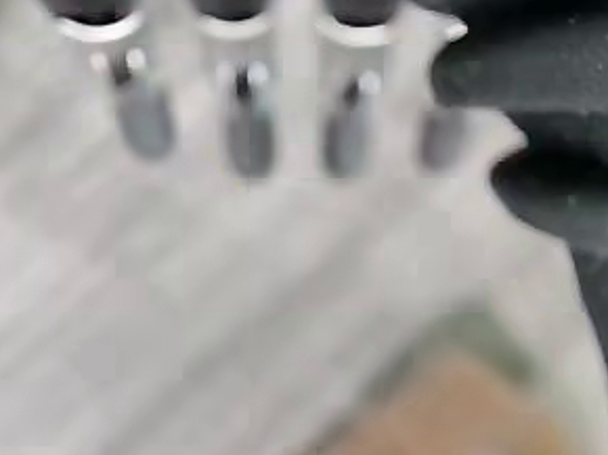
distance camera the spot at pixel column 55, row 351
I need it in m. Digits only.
0.563
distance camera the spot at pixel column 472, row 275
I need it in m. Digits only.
0.746
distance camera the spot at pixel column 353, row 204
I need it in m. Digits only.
0.659
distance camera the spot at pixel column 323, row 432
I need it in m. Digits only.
0.674
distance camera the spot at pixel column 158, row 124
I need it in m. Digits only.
0.181
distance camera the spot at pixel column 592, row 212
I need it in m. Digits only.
0.086
